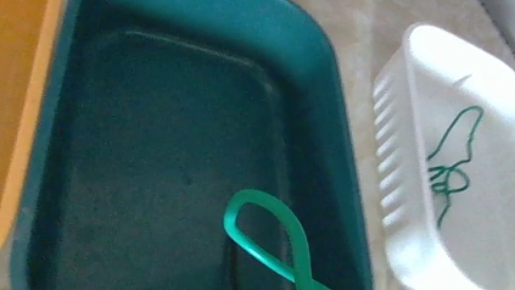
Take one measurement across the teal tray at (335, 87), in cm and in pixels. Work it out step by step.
Actual span ≈ 17.4 cm
Edge pixels: (27, 181), (348, 127)
Span in the image = sqrt((348 - 27)^2 + (181 - 127)^2) = 326 px
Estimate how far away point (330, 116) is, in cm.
31.0
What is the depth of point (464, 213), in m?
0.416
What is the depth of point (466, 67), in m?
0.462
